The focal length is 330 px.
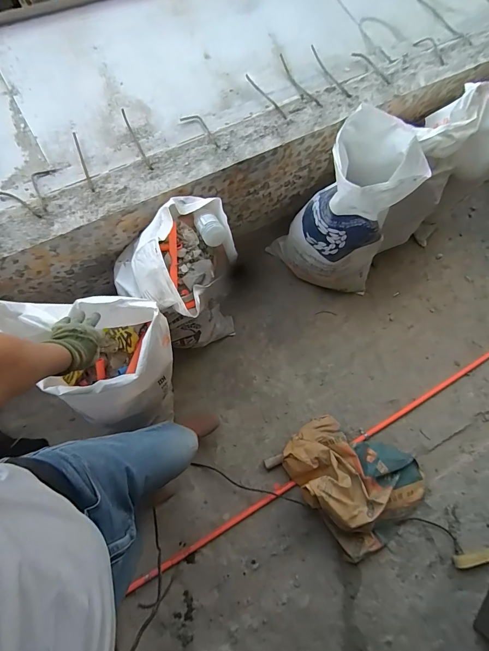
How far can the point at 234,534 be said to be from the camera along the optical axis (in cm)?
120.3

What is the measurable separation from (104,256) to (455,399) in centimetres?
146.0

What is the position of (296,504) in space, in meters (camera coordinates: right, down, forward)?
(0.195, 0.668, 1.235)

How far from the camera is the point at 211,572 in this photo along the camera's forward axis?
116.2 centimetres

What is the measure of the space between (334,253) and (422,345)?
68.2 cm

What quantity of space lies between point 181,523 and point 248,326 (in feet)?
2.513

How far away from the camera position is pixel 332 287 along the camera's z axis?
4.553 ft

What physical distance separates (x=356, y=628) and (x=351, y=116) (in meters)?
1.671

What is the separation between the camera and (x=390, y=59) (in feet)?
3.686

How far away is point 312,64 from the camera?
1084 millimetres

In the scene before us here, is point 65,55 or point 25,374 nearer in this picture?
point 25,374

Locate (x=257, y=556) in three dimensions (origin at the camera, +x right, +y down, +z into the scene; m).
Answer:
(0.048, 0.837, 1.194)

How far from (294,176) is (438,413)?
43.49 inches

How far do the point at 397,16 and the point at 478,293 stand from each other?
3.751ft

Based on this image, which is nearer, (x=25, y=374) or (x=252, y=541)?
(x=25, y=374)

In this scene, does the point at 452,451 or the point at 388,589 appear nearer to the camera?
the point at 388,589

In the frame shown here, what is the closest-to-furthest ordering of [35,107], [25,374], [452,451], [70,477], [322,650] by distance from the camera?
1. [25,374]
2. [70,477]
3. [35,107]
4. [322,650]
5. [452,451]

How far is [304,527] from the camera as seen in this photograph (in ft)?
4.028

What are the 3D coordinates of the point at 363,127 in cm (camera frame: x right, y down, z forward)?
(35.0, -58.2, 96.8)

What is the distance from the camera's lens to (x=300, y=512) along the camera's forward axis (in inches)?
48.57

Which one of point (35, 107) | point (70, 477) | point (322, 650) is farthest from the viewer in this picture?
point (322, 650)

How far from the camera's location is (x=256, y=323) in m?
1.392

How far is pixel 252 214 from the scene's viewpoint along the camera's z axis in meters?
1.280
